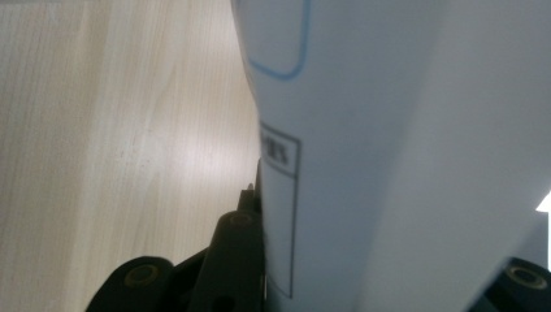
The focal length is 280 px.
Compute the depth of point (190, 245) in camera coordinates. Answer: 29.0 cm
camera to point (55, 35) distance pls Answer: 13.3 cm
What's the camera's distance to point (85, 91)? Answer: 15.1 cm
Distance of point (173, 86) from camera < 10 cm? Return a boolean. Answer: false
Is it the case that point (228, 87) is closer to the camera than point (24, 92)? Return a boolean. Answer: false
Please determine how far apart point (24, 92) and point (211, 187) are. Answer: 22.0 cm
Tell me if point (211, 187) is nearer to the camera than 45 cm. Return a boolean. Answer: true
